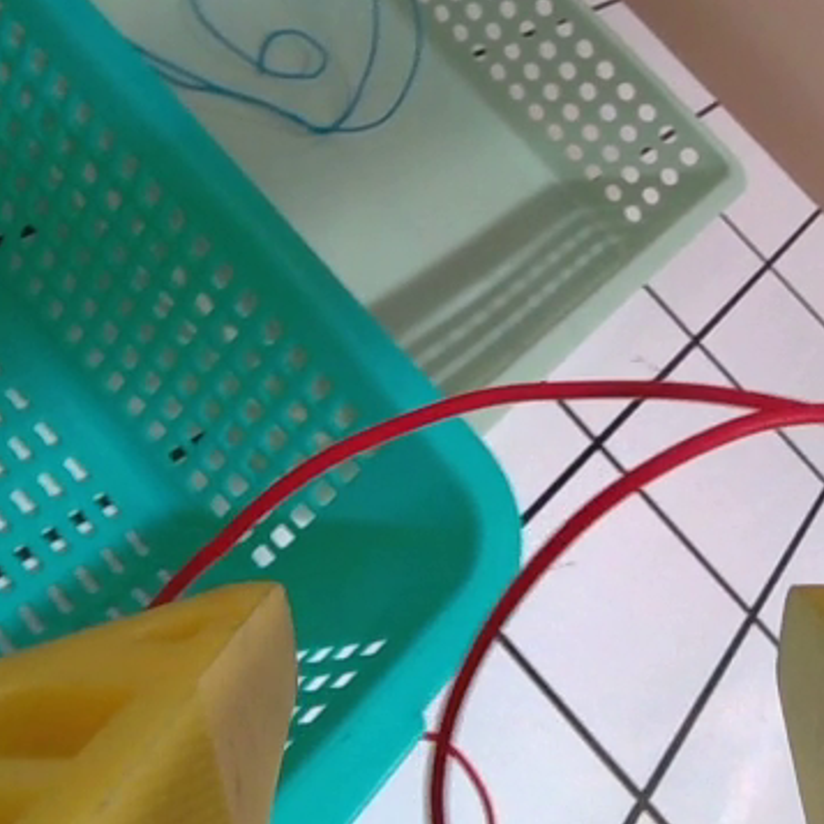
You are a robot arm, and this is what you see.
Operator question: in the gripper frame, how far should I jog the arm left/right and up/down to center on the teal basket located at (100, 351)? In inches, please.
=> To line the gripper up with the teal basket located at (100, 351) in its own frame, it should move 5.5 in left and 2.9 in down.
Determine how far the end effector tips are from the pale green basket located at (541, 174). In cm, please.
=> Right now, the pale green basket located at (541, 174) is 39.7 cm from the gripper tips.
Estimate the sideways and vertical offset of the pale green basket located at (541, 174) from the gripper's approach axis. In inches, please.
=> The alignment correction needed for the pale green basket located at (541, 174) in the end effector's frame is 0.2 in right and 3.3 in down.
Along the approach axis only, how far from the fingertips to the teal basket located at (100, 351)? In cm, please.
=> For the fingertips to be even with the teal basket located at (100, 351), the arm must advance 18.4 cm.
